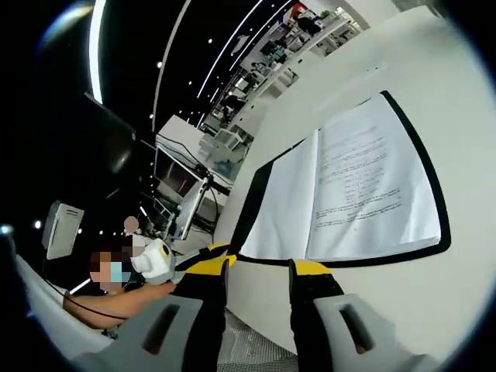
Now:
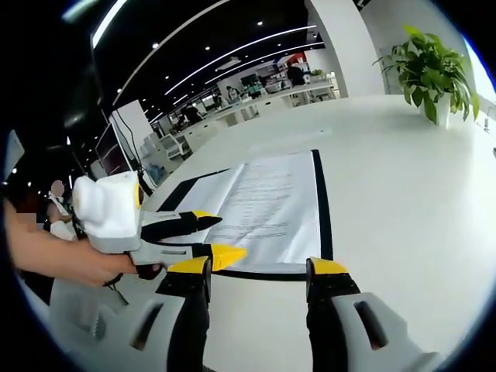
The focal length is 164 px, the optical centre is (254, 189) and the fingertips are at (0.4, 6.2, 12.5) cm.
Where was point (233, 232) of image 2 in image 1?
[341, 215]
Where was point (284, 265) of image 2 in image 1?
[409, 245]
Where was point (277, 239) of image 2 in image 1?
[393, 213]
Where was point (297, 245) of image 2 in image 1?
[418, 217]
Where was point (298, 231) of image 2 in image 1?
[414, 197]
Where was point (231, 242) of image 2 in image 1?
[342, 227]
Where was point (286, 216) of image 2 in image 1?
[393, 181]
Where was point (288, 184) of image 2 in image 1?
[379, 138]
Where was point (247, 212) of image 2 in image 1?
[348, 187]
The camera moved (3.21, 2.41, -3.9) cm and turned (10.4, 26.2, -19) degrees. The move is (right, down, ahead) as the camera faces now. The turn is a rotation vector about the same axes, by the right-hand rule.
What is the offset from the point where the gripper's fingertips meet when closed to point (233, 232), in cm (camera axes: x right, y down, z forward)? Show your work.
Same point in image 1: (341, 215)
Lens distortion: too large to triangulate
Estimated depth: about 25.0 cm
Right of the camera: about -3.3 cm
Down from the camera: about 6.9 cm
Offset = (right, down, depth) - fingertips = (-3.3, 6.9, 25.0) - (0.4, 6.2, 12.5) = (-3.7, 0.7, 12.5) cm
Would closing now pinch that exact spot? no
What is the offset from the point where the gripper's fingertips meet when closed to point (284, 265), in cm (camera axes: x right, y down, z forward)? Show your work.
Same point in image 1: (409, 245)
Lens distortion: too large to triangulate
Estimated depth: about 17.3 cm
Right of the camera: about 3.5 cm
Down from the camera: about 8.8 cm
Offset = (right, down, depth) - fingertips = (3.5, 8.8, 17.3) - (0.4, 6.2, 12.5) = (3.1, 2.6, 4.8) cm
Would closing now pinch that exact spot? no
